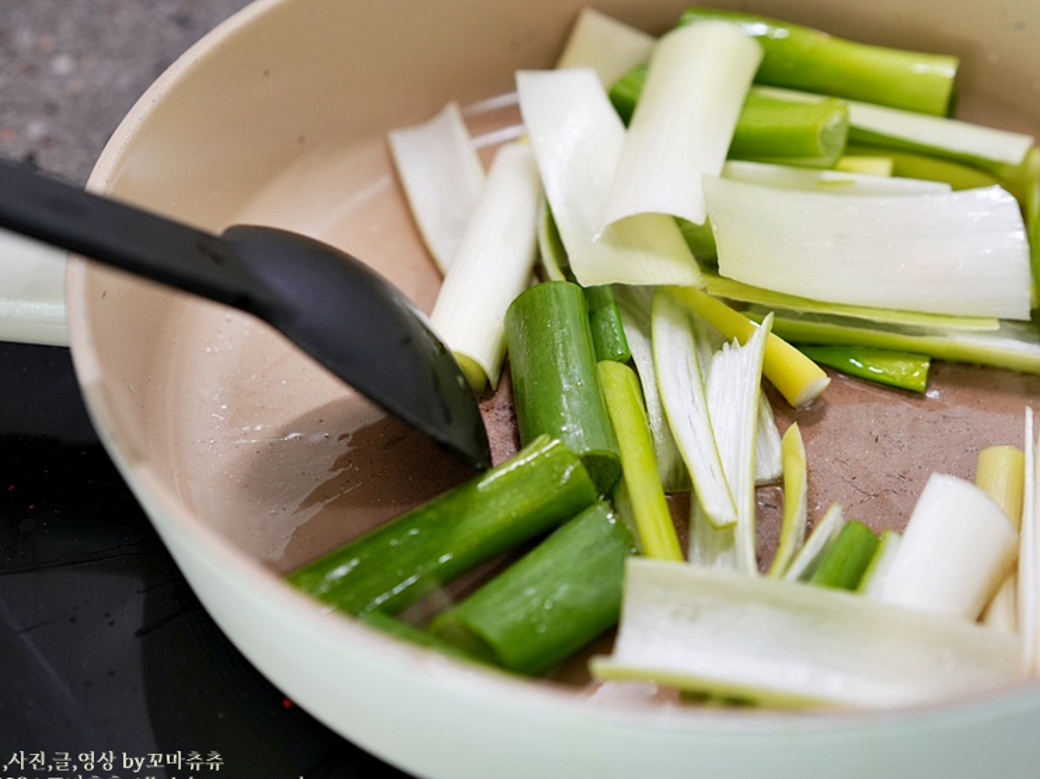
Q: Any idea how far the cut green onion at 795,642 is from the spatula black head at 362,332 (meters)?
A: 0.098 m.
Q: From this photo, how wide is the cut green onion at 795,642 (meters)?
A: 0.020 m.
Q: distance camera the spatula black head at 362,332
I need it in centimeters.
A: 32.0 cm.
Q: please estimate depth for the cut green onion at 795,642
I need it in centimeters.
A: 29.1 cm.
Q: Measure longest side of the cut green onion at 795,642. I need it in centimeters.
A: 6.8 cm.
